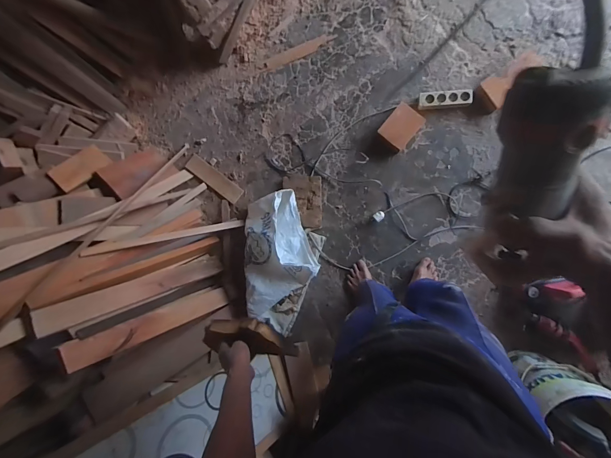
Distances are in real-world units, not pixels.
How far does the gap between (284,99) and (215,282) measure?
2.859 ft

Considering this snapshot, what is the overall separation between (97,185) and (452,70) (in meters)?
1.565

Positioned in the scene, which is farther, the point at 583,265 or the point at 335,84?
the point at 335,84

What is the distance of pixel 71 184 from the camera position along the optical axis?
1255mm

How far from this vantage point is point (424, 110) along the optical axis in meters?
1.262

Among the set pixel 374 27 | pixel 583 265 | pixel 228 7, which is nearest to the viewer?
pixel 583 265

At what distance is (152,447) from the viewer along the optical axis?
3.172 feet

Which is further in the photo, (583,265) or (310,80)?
(310,80)

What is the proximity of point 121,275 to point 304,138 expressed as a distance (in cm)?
90.6

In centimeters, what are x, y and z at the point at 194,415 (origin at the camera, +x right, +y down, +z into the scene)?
(-38.5, 64.9, 106.5)

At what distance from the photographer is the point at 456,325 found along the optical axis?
60.6cm

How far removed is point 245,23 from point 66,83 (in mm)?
837

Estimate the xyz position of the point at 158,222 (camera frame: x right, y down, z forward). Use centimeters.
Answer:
(-63.4, -2.8, 131.9)

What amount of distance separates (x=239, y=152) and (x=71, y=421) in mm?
1193

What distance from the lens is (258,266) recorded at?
1.279 meters

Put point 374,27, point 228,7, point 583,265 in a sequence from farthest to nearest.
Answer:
1. point 374,27
2. point 228,7
3. point 583,265

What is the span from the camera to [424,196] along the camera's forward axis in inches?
50.44

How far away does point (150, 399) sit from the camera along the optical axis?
1.033 m

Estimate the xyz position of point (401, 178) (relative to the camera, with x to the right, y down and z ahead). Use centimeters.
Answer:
(40.7, -21.3, 129.5)

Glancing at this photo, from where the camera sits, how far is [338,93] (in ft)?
4.382

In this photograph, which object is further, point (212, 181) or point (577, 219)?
point (212, 181)

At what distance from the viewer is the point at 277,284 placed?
4.209ft

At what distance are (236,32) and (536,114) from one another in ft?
4.583
